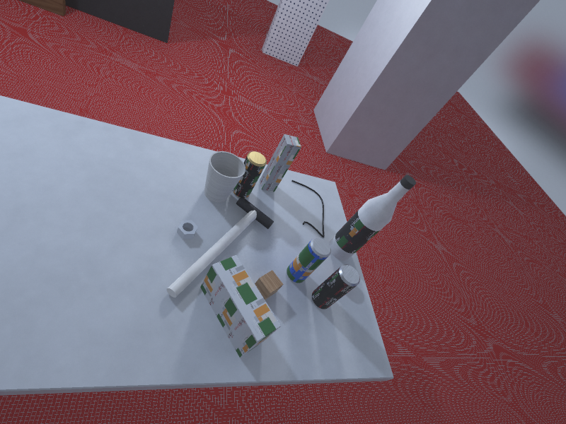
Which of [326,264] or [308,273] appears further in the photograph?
[326,264]

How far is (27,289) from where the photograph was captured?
52.8 centimetres

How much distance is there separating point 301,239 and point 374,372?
0.367 m

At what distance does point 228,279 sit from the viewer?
587mm

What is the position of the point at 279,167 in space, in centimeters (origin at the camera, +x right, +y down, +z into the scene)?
(-0.9, -12.5, 86.3)

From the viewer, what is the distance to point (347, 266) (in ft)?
2.258

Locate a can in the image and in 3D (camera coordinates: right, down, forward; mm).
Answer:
(250, 174), at (-83, -97, 801)

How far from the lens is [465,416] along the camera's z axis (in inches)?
58.81

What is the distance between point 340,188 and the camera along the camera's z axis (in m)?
2.237

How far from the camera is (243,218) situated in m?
0.798

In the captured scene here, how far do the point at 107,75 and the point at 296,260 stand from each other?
189.5cm

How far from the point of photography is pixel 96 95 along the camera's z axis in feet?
5.846

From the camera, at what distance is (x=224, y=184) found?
2.488ft

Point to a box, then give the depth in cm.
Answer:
(238, 304), 56.5 cm

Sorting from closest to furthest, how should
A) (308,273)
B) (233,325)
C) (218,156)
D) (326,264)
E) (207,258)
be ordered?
(233,325)
(207,258)
(308,273)
(218,156)
(326,264)

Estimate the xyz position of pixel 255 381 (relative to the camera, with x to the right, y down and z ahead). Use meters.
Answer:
(-0.053, 0.321, 0.590)

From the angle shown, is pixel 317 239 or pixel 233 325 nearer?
pixel 233 325

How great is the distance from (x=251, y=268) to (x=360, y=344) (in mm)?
315

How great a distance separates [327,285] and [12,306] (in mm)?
576

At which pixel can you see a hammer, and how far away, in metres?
[220, 246], 0.713 metres
